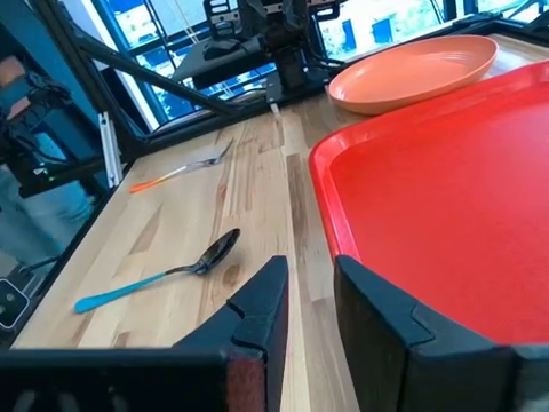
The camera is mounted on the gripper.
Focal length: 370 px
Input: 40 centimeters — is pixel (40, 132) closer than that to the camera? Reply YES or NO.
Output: NO.
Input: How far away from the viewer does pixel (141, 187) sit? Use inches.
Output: 25 inches.
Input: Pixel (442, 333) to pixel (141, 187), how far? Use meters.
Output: 0.63 meters.
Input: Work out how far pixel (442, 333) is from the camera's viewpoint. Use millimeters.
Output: 62 millimeters.
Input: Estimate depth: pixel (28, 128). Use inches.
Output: 29 inches.
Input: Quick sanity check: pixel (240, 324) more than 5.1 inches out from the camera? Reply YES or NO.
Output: NO.
